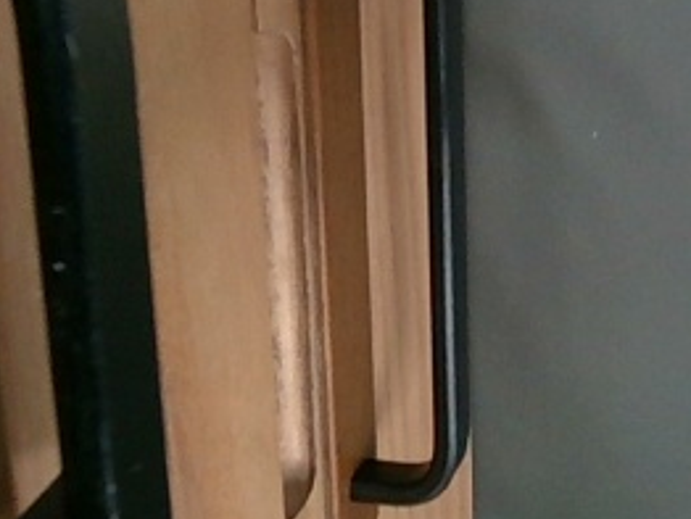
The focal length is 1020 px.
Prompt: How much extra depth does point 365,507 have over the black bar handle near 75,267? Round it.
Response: It's 19 cm deeper.

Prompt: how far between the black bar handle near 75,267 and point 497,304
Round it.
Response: That's roughly 31 cm.

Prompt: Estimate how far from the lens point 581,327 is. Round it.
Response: I'd say 40 cm.

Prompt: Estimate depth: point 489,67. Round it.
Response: Around 38 cm.

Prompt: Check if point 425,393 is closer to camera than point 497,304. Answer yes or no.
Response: Yes.

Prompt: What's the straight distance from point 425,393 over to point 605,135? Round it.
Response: Best guess: 12 cm.

